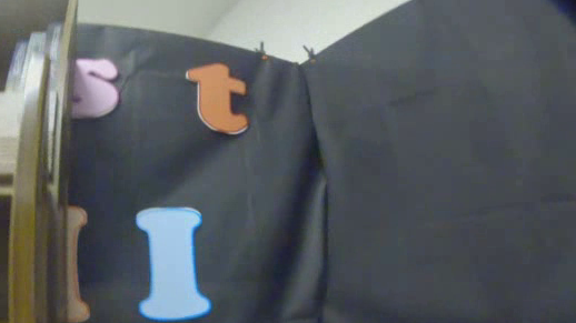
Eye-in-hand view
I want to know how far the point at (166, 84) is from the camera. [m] Estimated at 1.016 m.
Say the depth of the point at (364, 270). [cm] About 90.8 cm from the camera.
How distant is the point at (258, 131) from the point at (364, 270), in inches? Estimated: 21.7 in.
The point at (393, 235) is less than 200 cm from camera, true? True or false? True.
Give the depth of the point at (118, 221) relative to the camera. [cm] Its depth is about 75.9 cm.
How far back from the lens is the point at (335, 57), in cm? The depth is 130.9 cm.
